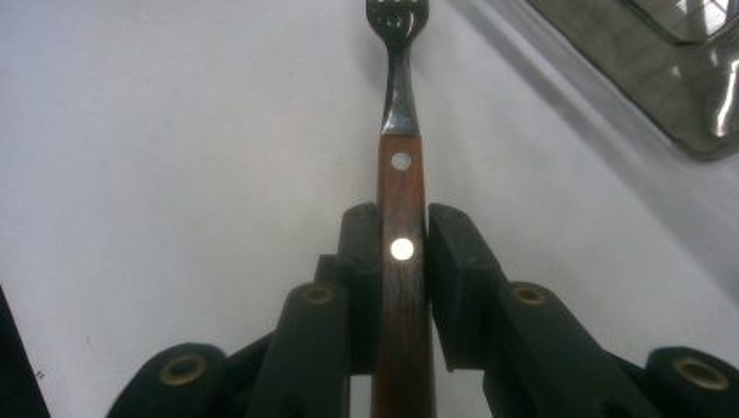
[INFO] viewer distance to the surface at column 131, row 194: 15.6 centimeters
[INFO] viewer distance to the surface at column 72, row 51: 17.6 centimeters
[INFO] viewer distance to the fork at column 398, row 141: 9.5 centimeters
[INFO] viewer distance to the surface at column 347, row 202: 14.8 centimeters
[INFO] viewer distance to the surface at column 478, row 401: 12.1 centimeters
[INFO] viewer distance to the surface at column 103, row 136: 16.3 centimeters
